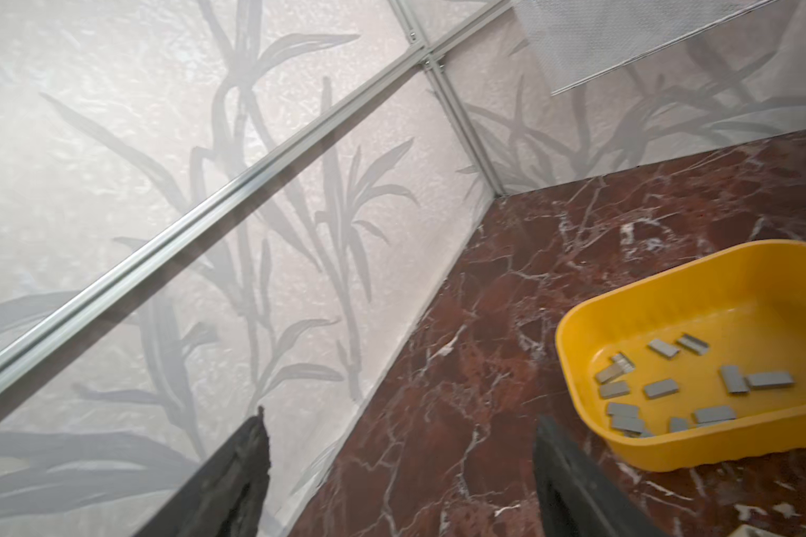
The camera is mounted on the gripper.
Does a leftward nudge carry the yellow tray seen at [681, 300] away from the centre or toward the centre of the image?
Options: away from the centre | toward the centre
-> toward the centre
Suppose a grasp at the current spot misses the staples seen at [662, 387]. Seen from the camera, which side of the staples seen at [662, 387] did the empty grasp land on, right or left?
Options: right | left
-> left
